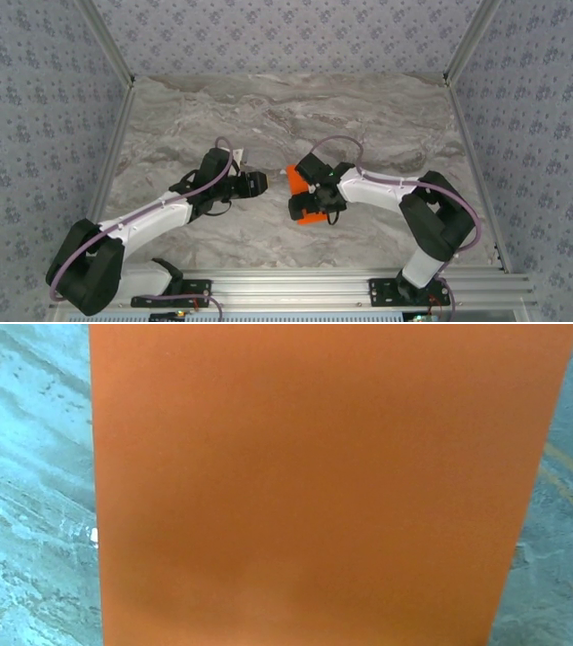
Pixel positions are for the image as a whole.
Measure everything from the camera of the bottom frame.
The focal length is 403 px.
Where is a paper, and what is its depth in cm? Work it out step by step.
Position in the image: (310, 513)
Edge pixels: (98, 522), (521, 522)
Size in pixels = 521 − 98 = 423 px
Actual size ≈ 9.6 cm
Distance = focal length × actual size / size in pixels = 403 × 9.6 / 423 = 9.1 cm
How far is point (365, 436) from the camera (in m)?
0.082
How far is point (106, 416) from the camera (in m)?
0.091
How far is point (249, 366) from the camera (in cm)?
8.3
